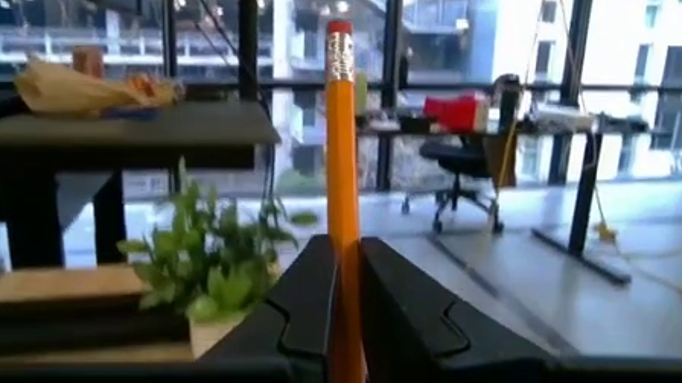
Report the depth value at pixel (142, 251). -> Somewhere near 0.39 m.
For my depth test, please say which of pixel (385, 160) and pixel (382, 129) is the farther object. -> Probably pixel (385, 160).
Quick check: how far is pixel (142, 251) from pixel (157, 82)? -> It's about 0.74 m.
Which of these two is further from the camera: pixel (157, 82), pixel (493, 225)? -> Pixel (493, 225) is deeper.
